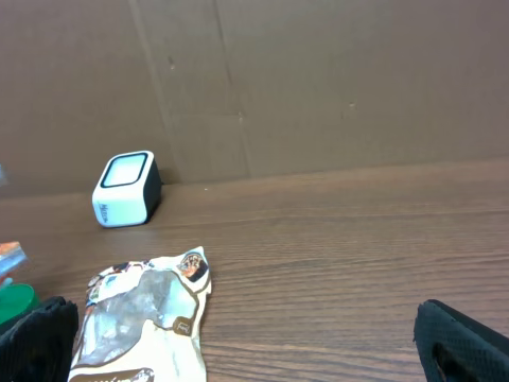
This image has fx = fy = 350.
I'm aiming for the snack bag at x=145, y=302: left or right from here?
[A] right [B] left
B
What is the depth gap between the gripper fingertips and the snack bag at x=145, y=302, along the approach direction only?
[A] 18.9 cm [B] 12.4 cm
A
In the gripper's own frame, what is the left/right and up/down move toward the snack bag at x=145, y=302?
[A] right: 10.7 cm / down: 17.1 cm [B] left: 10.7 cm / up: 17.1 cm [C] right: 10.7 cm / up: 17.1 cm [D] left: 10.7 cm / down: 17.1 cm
D
